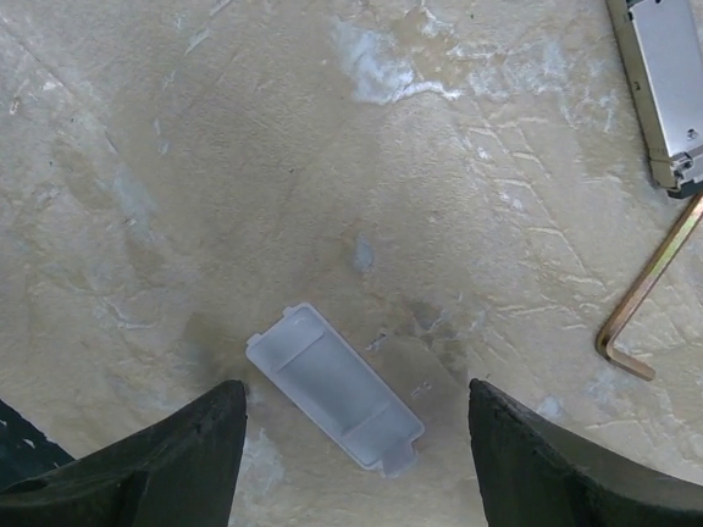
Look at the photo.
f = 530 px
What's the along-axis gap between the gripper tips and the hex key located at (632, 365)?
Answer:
1.0 cm.
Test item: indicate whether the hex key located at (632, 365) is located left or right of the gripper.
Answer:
Right.
